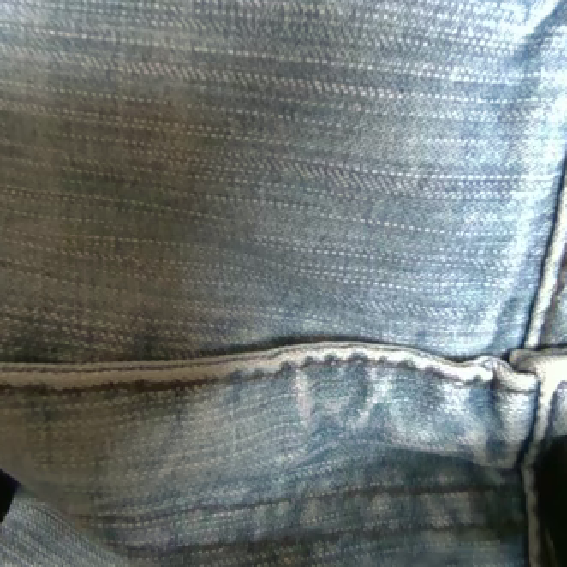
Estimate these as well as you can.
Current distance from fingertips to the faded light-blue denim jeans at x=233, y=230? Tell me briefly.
approx 0.041 m
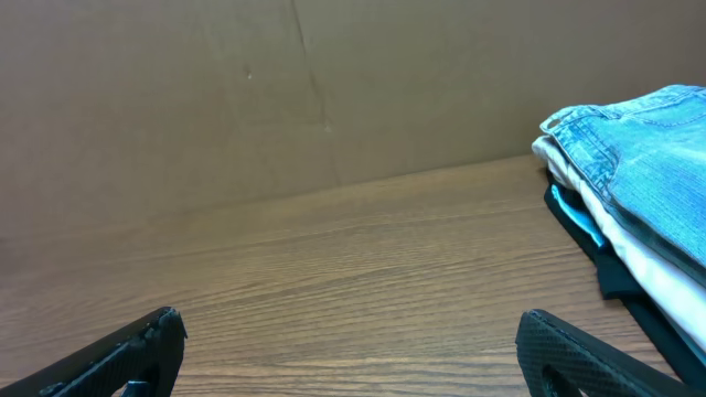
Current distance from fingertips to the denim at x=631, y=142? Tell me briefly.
approx 0.393 m
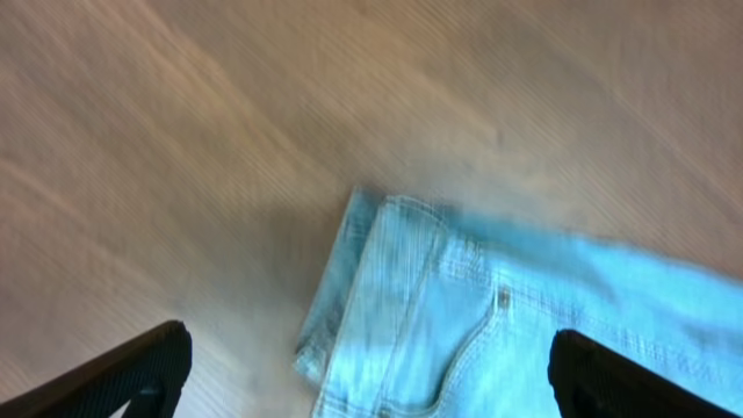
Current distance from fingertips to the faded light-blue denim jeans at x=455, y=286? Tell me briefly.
approx 0.225 m
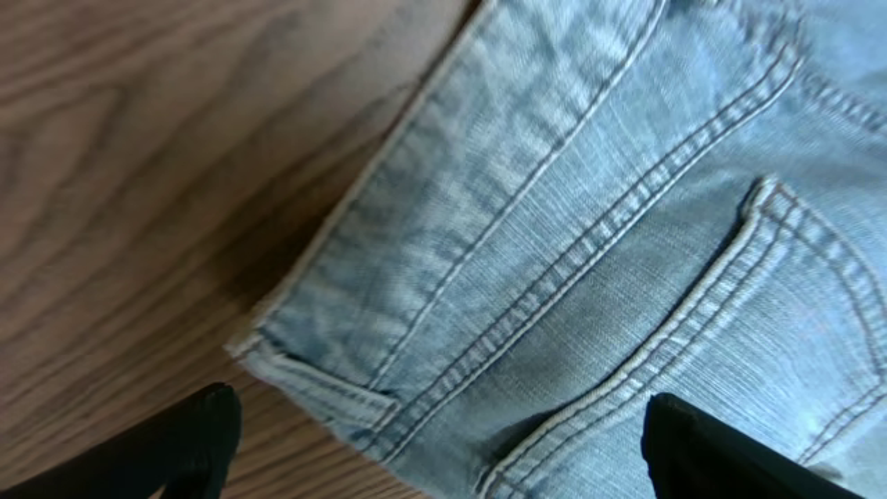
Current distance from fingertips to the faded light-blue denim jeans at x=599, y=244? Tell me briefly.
approx 0.092 m
